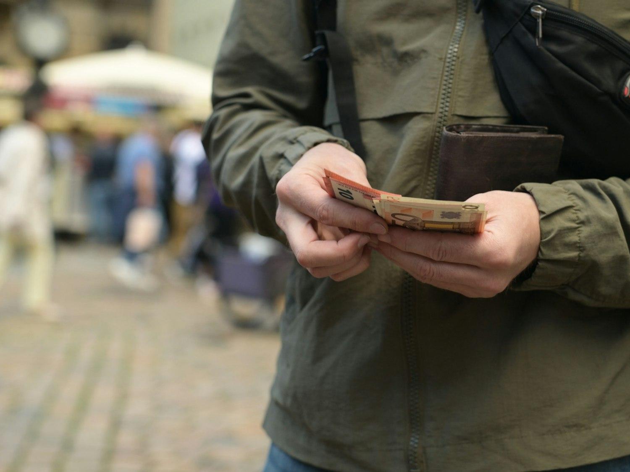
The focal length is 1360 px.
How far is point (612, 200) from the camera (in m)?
1.23
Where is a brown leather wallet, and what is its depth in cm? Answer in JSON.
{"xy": [494, 158], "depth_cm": 122.5}
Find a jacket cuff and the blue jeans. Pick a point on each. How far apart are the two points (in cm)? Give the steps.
Jacket cuff: pixel (554, 238), depth ≈ 118.5 cm
Blue jeans: pixel (610, 464), depth ≈ 125.7 cm
Difference in the image plane ≈ 21.9 cm
Depth difference = 125.7 − 118.5 = 7.2 cm
Distance = √(difference in the image plane² + depth difference²) = √(21.9² + 7.2²) = 23.1 cm
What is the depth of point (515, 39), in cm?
127.0
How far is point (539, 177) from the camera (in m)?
1.24
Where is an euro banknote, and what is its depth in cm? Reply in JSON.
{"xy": [409, 207], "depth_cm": 111.0}
